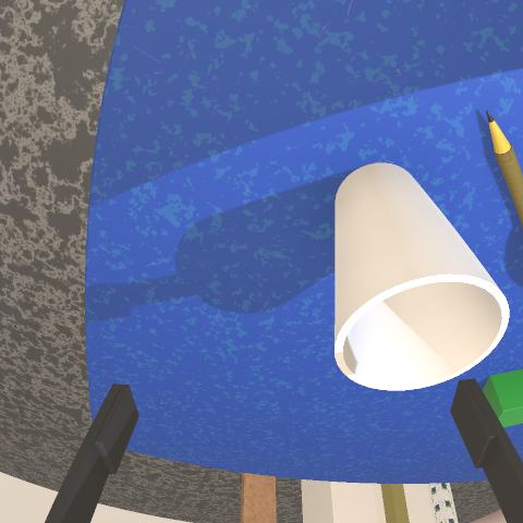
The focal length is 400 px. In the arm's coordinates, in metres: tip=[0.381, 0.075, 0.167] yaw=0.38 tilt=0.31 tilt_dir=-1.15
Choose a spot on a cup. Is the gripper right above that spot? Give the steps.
Cup: pixel (397, 258)
Spot straight below the gripper: (288, 193)
Offset right in the picture ≈ 0.034 m
Offset up in the picture ≈ 0.024 m, after correcting for the viewing angle (in raw pixels, the point is below the landing spot)
Picture right, in the arm's axes = (cos(yaw), sin(yaw)) = (cos(0.38), sin(0.38)) = (0.929, 0.371)
Picture up, in the arm's axes = (-sin(yaw), cos(yaw)) = (-0.371, 0.929)
Move = offset right × picture right + offset up × picture up = 0.034 × (0.929, 0.371) + 0.024 × (-0.371, 0.929) = (0.023, 0.035) m
New position = tip + move = (0.381, 0.075) + (0.023, 0.035) = (0.404, 0.110) m
Length of the move = √(0.023² + 0.035²) = 0.042 m
Lined up (within 0.02 m)? 0.042 ≥ 0.02, so no
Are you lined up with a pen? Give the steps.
Pen: pixel (521, 198)
Spot straight below the gripper: (288, 193)
Offset right in the picture ≈ 0.128 m
Offset up in the picture ≈ 0.006 m
Picture right, in the arm's axes = (cos(yaw), sin(yaw)) = (cos(0.38), sin(0.38)) = (0.929, 0.371)
Picture up, in the arm's axes = (-sin(yaw), cos(yaw)) = (-0.371, 0.929)
Move = offset right × picture right + offset up × picture up = 0.128 × (0.929, 0.371) + 0.006 × (-0.371, 0.929) = (0.117, 0.053) m
New position = tip + move = (0.381, 0.075) + (0.117, 0.053) = (0.498, 0.128) m
Length of the move = √(0.117² + 0.053²) = 0.128 m
Lined up (within 0.02 m)? 0.128 ≥ 0.02, so no
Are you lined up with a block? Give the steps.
Block: pixel (511, 397)
Spot straight below the gripper: (288, 193)
Offset right in the picture ≈ 0.197 m
Offset up in the picture ≈ -0.189 m
Picture right, in the arm's axes = (cos(yaw), sin(yaw)) = (cos(0.38), sin(0.38)) = (0.929, 0.371)
Picture up, in the arm's axes = (-sin(yaw), cos(yaw)) = (-0.371, 0.929)
Move = offset right × picture right + offset up × picture up = 0.197 × (0.929, 0.371) + (-0.189) × (-0.371, 0.929) = (0.253, -0.102) m
New position = tip + move = (0.381, 0.075) + (0.253, -0.102) = (0.634, -0.027) m
Length of the move = √(0.253² + (-0.102)²) = 0.273 m
Lined up (within 0.02 m)? 0.273 ≥ 0.02, so no
